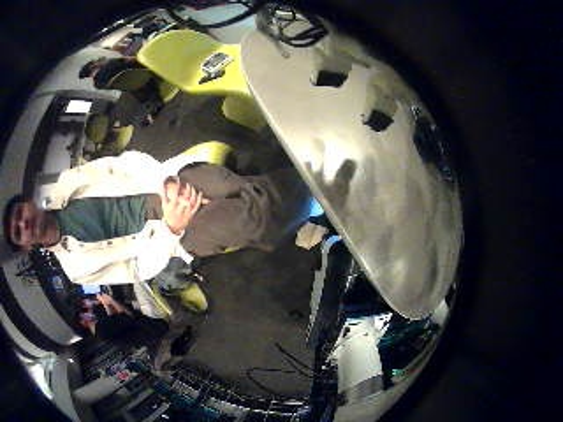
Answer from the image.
depth at the surface at (x=268, y=315) (centimeters)	103
distance camera to the surface at (x=261, y=298) (centimeters)	103
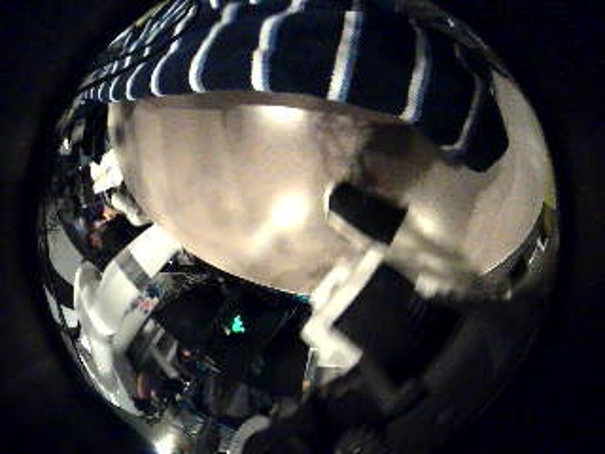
depth at the surface at (x=186, y=265) (centimeters)	33
distance camera to the surface at (x=246, y=275) (centimeters)	16
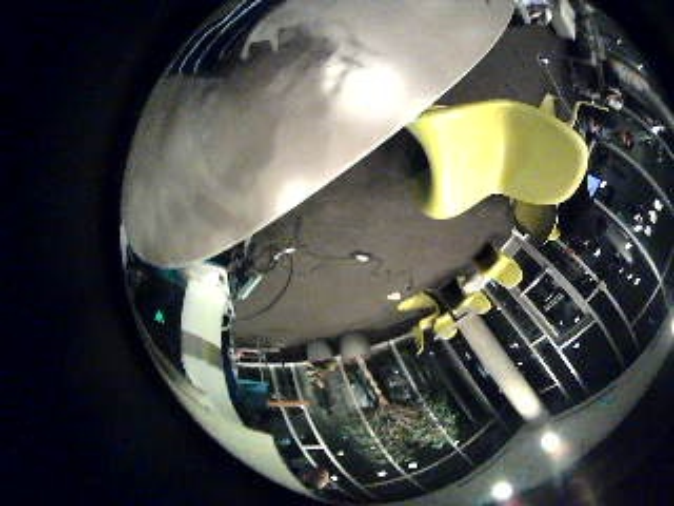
depth at the surface at (x=361, y=287) (centimeters)	161
distance camera to the surface at (x=434, y=264) (centimeters)	201
